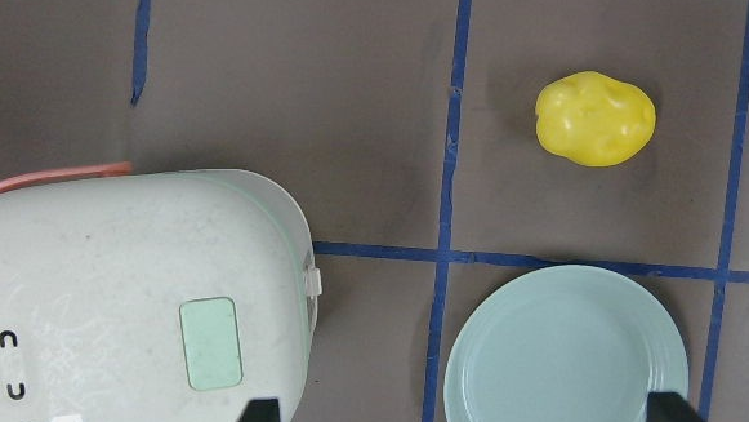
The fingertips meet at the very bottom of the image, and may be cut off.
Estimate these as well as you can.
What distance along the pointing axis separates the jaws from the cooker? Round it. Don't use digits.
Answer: Thirteen centimetres.
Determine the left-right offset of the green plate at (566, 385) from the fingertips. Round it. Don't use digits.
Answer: Eleven centimetres right.
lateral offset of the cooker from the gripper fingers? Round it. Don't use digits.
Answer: Fourteen centimetres left.
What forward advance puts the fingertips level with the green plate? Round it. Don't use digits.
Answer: Thirty-two centimetres.
